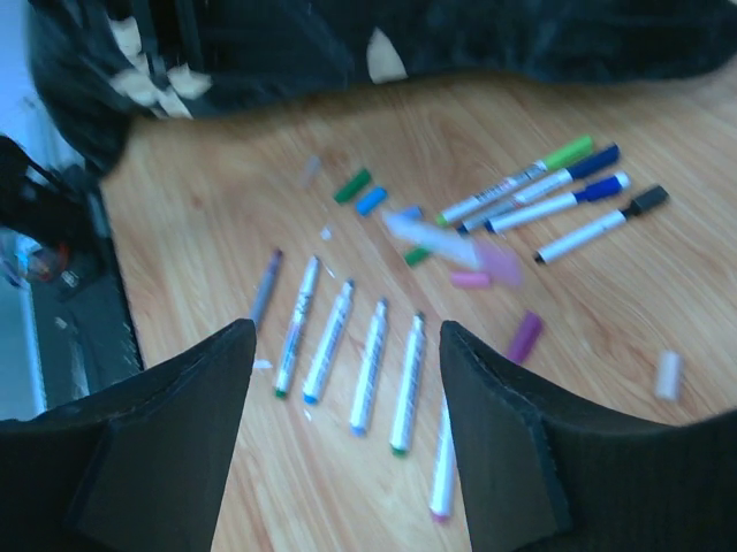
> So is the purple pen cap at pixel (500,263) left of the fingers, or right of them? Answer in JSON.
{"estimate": "right"}
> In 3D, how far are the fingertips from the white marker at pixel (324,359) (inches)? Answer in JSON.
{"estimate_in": 9.2}
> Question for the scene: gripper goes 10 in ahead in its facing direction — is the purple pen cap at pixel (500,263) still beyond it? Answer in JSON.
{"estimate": false}
